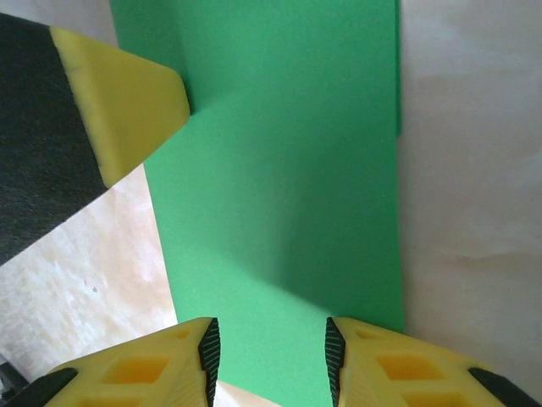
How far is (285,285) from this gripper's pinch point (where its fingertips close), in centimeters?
1.7

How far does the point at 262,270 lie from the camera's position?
0.360 feet

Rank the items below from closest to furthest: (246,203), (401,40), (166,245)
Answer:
1. (401,40)
2. (246,203)
3. (166,245)

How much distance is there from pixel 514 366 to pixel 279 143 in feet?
0.252

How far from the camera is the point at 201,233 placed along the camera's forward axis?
12.2cm

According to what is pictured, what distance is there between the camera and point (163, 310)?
154mm

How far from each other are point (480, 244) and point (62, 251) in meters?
0.218

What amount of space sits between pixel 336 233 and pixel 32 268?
0.250 m

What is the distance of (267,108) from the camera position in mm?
91

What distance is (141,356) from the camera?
0.071 meters

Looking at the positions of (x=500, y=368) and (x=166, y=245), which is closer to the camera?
(x=500, y=368)

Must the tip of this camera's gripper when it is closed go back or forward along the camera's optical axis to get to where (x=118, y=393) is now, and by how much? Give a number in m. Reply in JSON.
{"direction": "back", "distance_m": 0.035}

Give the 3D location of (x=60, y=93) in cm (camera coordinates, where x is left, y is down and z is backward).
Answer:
(4.3, -2.3, -6.8)

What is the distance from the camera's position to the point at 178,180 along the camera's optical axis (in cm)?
12.1

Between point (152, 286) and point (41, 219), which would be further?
point (152, 286)

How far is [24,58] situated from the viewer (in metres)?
0.064

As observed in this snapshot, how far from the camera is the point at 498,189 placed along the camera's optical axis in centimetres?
6.6

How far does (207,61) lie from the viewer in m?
0.098

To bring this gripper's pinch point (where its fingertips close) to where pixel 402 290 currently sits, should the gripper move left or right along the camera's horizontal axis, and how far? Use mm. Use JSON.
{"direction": "right", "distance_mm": 33}

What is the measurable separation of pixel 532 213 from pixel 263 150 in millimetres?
64

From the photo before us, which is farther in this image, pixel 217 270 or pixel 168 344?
pixel 217 270

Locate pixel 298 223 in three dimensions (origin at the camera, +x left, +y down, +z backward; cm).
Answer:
(-0.8, 0.5, -9.6)

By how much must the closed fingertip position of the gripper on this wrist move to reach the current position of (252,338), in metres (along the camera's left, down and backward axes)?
(0.007, 0.013, -0.029)

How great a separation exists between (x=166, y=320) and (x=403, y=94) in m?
0.137

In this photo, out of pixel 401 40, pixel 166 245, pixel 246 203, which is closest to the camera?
pixel 401 40

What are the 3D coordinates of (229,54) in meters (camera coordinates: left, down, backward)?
(0.012, -0.043, -0.093)

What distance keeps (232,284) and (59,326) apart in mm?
200
